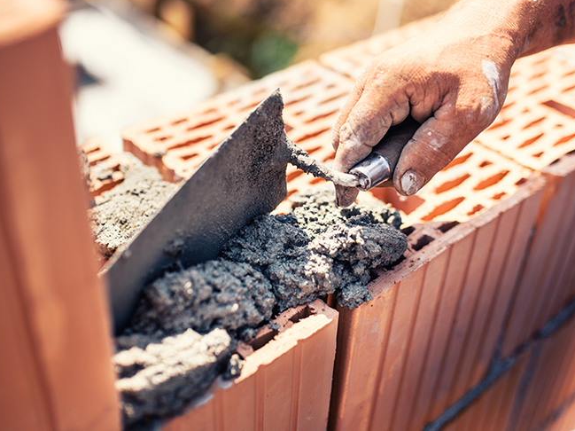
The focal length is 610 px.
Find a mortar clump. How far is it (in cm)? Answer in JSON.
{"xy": [320, 249], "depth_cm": 52.6}
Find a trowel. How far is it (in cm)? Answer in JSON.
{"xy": [231, 199], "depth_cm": 50.5}
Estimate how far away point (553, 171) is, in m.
0.694
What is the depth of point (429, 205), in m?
0.661
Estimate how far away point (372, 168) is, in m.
0.565
